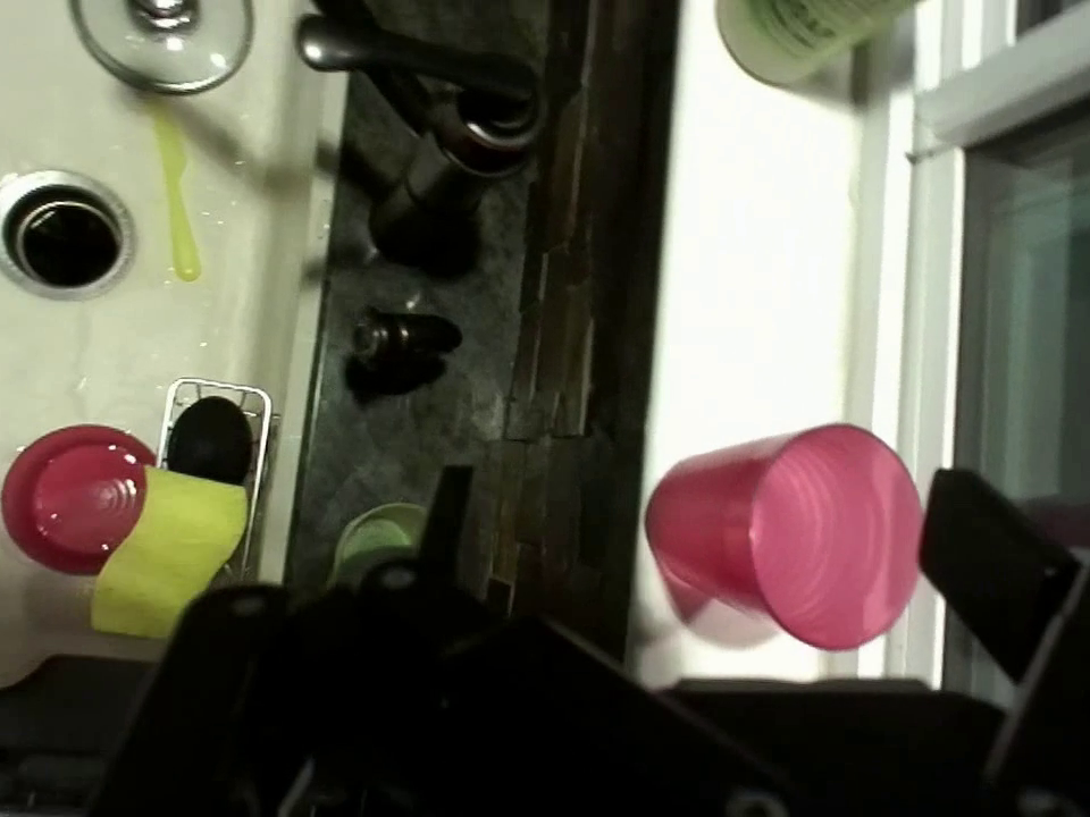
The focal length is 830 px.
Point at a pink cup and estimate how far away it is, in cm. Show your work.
Position in the image: (786, 518)
Edge pixels: (751, 611), (837, 424)
Span in the image = sqrt((837 - 751)**2 + (611 - 424)**2) = 206 px
True span ~ 6.7 cm
Depth = focal length * true span / span in the image = 830 * 6.7 / 206 = 27.0 cm
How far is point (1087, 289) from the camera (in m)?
0.368
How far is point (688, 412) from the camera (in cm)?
36.3
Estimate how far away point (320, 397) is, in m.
0.576
